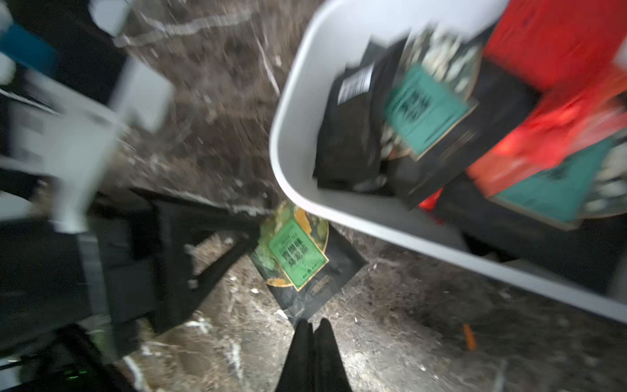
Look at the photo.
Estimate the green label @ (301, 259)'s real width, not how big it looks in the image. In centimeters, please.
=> approx. 4.7 cm
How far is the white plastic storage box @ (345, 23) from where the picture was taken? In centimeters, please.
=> approx. 16.9 cm
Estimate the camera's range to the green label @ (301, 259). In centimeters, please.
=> approx. 19.3 cm
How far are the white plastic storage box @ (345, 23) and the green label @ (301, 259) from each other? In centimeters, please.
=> approx. 18.0 cm
